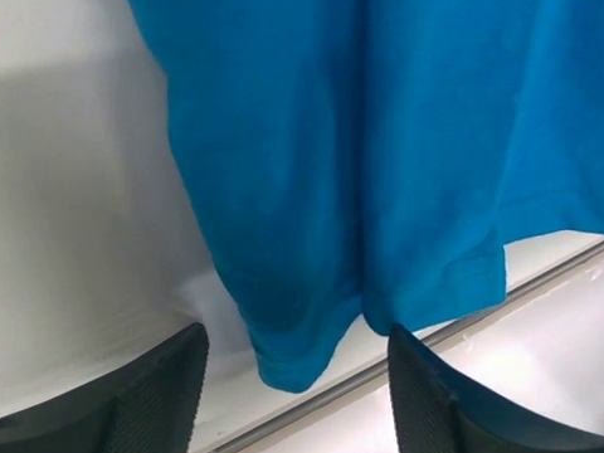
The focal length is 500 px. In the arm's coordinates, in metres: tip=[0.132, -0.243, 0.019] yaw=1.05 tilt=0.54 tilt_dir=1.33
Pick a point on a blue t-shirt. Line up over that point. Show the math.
Blue t-shirt: at (414, 134)
Going straight down, the gripper lands at: (293, 330)
Gap right in the image ≈ 0.028 m
Gap up in the image ≈ 0.062 m
Image right, in the arm's axes = (cos(yaw), sin(yaw)) = (cos(1.05), sin(1.05)) = (0.498, 0.867)
Image up, in the arm's axes = (-sin(yaw), cos(yaw)) = (-0.867, 0.498)
Move = gap right · image right + gap up · image up = 0.028 · (0.498, 0.867) + 0.062 · (-0.867, 0.498) = (-0.040, 0.055) m
Target = tip + move = (0.132, -0.243) + (-0.040, 0.055) = (0.092, -0.188) m
Length of the move = √((-0.040)² + 0.055²) = 0.068 m
Lined up already (within 0.02 m)? 0.068 ≥ 0.02, so no
